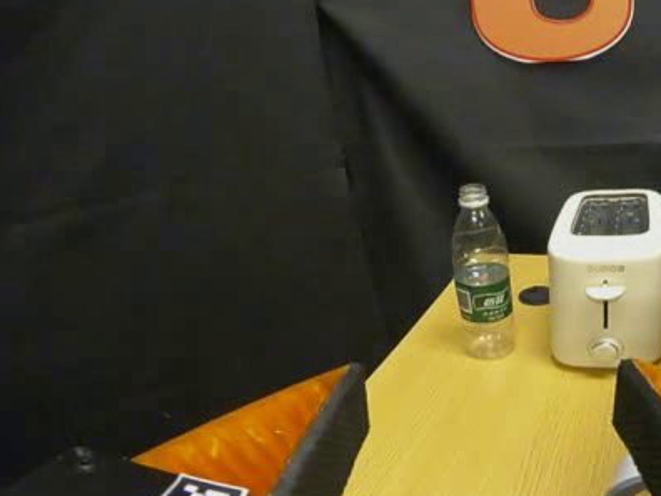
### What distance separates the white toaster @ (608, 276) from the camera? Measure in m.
0.433 m

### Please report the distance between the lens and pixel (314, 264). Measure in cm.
90.0 cm

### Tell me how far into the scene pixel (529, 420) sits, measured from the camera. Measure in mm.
452 mm

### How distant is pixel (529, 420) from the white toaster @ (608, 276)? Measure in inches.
6.7 in

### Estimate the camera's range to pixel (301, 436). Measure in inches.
4.7 in

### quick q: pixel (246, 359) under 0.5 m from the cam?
no

